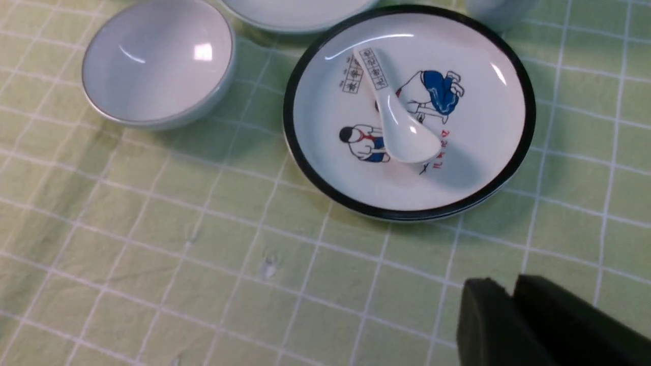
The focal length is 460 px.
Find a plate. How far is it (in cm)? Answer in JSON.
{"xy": [455, 71], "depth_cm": 37.5}
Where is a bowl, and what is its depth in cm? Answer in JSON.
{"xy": [159, 57], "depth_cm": 42.3}
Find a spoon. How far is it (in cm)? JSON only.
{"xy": [412, 144], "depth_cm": 33.6}
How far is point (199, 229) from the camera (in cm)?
35.4
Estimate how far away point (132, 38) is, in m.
0.410
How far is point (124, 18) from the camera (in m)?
0.403
